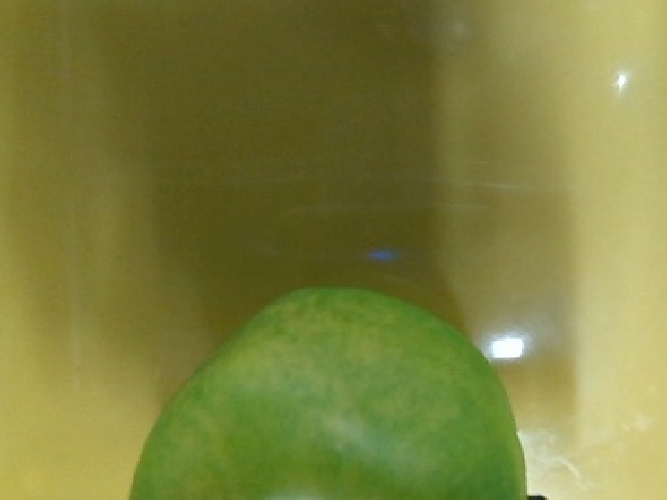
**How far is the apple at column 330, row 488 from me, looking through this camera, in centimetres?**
10.9 cm

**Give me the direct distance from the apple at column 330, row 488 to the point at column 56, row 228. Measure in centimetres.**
11.6 cm

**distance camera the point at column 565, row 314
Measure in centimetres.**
17.5 cm

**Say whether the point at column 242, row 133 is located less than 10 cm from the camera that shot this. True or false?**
false

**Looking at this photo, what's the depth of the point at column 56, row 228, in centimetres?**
18.9 cm

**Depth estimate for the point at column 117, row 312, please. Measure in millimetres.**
187 mm

